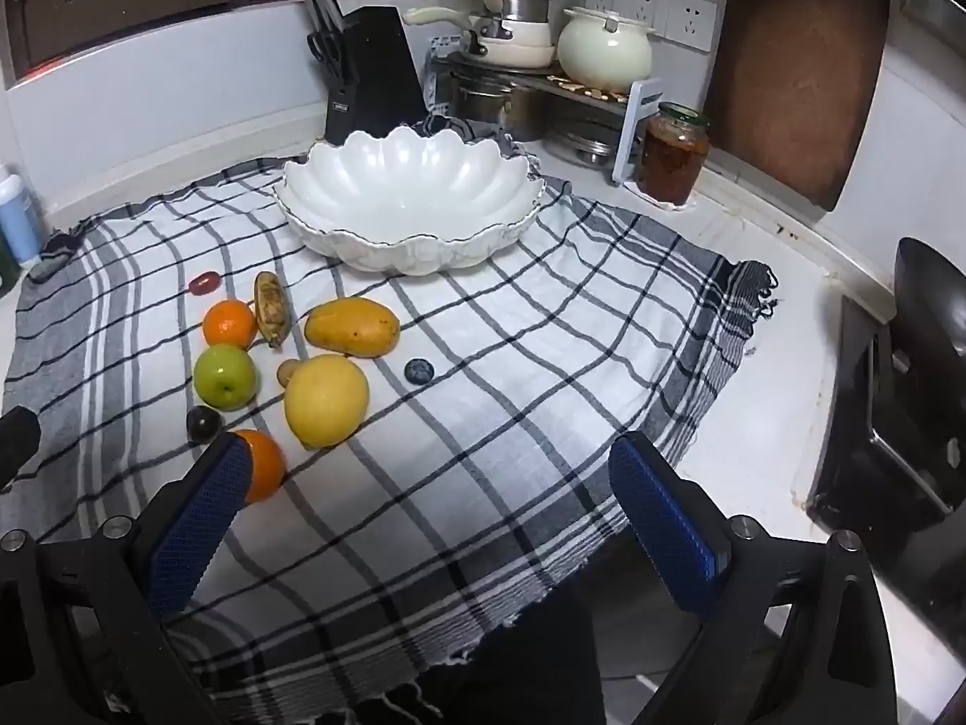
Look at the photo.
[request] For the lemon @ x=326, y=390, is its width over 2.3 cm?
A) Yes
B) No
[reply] A) Yes
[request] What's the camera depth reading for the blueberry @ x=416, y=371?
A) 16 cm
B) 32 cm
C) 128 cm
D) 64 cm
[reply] B) 32 cm
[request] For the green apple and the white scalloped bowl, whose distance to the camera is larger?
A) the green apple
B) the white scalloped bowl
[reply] B) the white scalloped bowl
